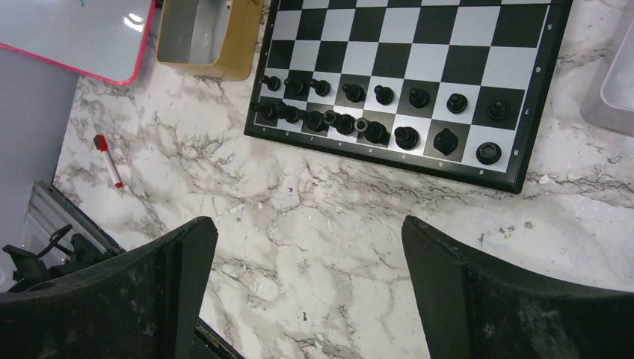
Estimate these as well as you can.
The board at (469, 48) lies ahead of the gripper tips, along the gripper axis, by 17.1 centimeters.
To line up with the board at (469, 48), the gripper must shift right.
